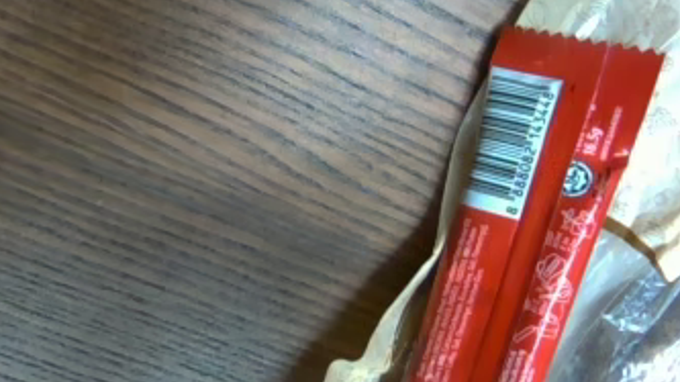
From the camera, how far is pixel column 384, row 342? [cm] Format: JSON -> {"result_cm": 17.2}
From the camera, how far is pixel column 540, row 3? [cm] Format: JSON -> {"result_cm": 16.2}
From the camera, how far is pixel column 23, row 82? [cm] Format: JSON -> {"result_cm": 14.5}
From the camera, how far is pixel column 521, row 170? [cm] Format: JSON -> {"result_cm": 15.7}
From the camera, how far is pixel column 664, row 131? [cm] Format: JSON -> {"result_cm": 15.5}
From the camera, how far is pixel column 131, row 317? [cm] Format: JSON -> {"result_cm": 16.5}
